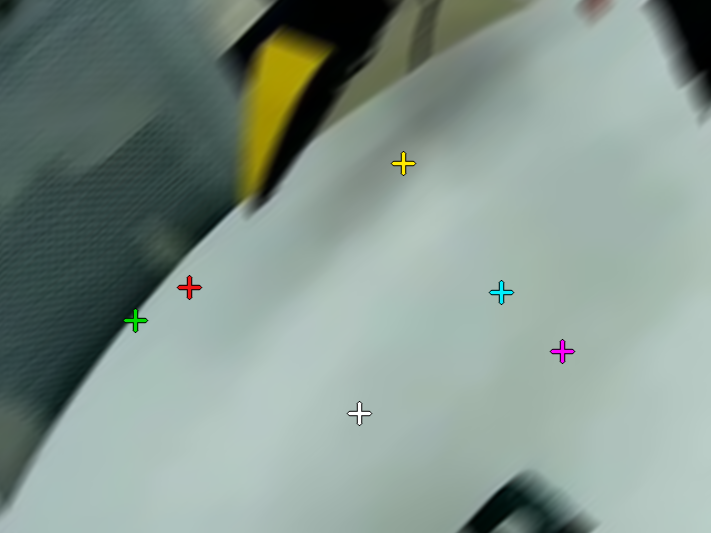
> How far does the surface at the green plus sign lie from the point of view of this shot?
roughly 25.9 cm
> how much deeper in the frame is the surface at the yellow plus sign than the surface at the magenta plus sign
roughly 6.2 cm
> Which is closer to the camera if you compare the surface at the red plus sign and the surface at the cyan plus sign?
the surface at the cyan plus sign
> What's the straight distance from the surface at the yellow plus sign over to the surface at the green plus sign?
roughly 14.8 cm
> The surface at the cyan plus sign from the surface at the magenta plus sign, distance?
roughly 3.4 cm
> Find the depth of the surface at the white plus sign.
roughly 20.3 cm
